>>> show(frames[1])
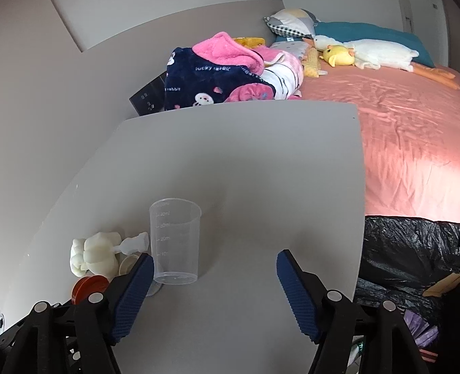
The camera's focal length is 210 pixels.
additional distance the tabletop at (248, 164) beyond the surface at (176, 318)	84 mm.
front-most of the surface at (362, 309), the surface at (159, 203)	The surface at (362, 309).
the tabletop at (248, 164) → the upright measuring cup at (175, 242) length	111 mm.
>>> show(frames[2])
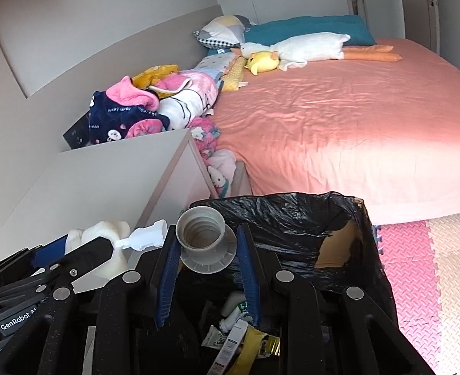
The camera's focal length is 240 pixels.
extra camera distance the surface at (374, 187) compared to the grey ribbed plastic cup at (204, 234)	647 mm.
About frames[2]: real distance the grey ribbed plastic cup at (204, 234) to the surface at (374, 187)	858 mm.
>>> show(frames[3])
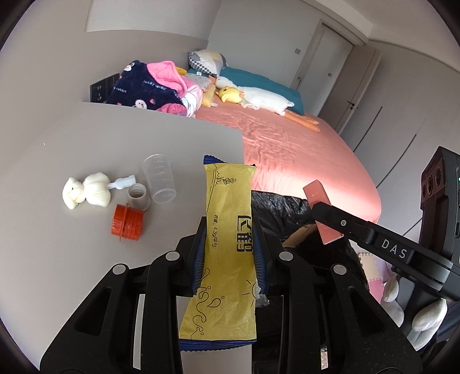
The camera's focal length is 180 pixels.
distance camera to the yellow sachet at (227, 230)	109 mm.
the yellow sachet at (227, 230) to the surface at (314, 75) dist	4578 mm.
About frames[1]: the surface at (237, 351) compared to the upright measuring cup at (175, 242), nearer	The surface at (237, 351).
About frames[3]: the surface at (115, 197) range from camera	205 mm.
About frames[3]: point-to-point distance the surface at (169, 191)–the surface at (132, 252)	95 mm.
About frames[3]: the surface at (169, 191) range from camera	226 mm.
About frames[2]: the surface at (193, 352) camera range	379 mm.
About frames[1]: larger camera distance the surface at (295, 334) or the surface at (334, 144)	The surface at (334, 144).
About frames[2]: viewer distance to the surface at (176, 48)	1329 mm.
